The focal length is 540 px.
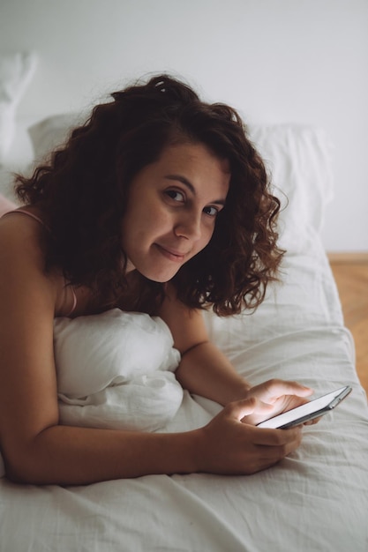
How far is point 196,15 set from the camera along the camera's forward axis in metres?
1.80

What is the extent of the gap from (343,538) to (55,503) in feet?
1.25

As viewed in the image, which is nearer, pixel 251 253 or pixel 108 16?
pixel 251 253

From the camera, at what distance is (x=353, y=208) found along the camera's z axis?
2279mm

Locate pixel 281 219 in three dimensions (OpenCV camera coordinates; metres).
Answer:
(0.28, -0.16, 1.54)

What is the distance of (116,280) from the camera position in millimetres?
929

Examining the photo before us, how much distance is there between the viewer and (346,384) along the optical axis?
103 centimetres

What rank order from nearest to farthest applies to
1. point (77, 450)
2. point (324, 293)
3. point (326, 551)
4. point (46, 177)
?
1. point (326, 551)
2. point (77, 450)
3. point (46, 177)
4. point (324, 293)

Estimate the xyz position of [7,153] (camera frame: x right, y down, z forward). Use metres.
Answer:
(-0.58, -0.40, 1.77)

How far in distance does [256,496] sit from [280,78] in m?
1.60

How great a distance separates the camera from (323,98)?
2.02 m

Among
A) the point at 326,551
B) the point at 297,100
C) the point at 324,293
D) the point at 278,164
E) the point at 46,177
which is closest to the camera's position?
the point at 326,551

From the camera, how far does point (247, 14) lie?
182cm

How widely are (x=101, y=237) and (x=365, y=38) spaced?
5.04 ft

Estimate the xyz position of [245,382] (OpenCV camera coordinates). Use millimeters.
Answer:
(113, 195, 987)

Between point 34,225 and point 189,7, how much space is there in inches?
49.3

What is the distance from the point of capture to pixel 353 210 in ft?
7.49

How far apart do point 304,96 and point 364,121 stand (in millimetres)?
283

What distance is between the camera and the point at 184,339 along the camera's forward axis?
3.63 ft

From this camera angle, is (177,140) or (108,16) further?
(108,16)

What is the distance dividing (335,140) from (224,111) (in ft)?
4.51

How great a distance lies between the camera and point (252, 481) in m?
0.78
